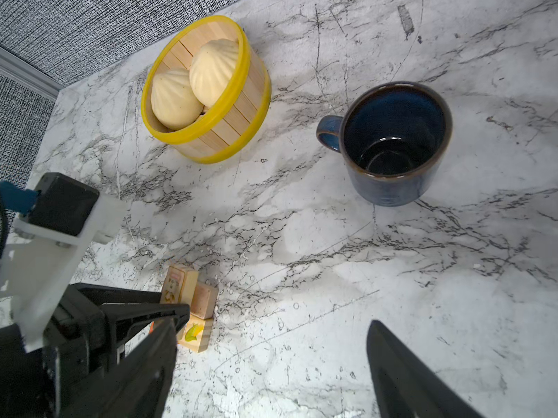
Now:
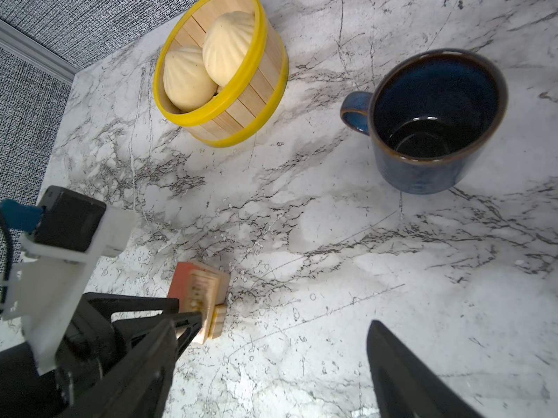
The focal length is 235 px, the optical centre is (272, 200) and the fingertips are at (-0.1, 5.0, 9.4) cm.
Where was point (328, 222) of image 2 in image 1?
[309, 233]
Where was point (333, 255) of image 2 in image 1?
[314, 265]
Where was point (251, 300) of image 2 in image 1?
[236, 311]
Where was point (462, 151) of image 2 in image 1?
[419, 168]
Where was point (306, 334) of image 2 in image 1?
[290, 342]
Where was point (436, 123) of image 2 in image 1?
[400, 143]
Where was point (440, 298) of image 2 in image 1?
[411, 302]
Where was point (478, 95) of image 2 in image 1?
[430, 120]
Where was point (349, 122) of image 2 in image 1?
[324, 141]
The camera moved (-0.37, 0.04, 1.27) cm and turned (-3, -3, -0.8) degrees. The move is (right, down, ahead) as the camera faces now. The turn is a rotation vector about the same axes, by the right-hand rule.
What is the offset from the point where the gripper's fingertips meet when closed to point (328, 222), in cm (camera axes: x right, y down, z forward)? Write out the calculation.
Match in image 1: (309, 233)
Lens distortion: small
With the camera's turn undone = (309, 233) rotated by (3, 3, 0.8) degrees = (321, 221)
Disparity in x = 321 - 328 = -7 px, too small to triangulate
Depth by eye ≈ 22.1 cm
Right of the camera ≈ 5.2 cm
Down from the camera ≈ 1.9 cm
From the fingertips = (right, down, depth) - fingertips = (5.2, 1.9, 22.1) - (-0.1, 5.0, 9.4) = (5.3, -3.1, 12.7) cm
Between the fingers? no
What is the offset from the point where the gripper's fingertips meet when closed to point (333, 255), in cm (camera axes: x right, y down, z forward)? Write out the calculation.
Match in image 1: (314, 265)
Lens distortion: small
With the camera's turn undone = (314, 265) rotated by (3, 3, 0.8) degrees = (325, 253)
Disparity in x = 325 - 333 = -8 px, too small to triangulate
Depth by eye ≈ 21.2 cm
Right of the camera ≈ 5.5 cm
Down from the camera ≈ 4.6 cm
From the fingertips = (right, down, depth) - fingertips = (5.5, 4.6, 21.2) - (-0.1, 5.0, 9.4) = (5.6, -0.4, 11.8) cm
Between the fingers? no
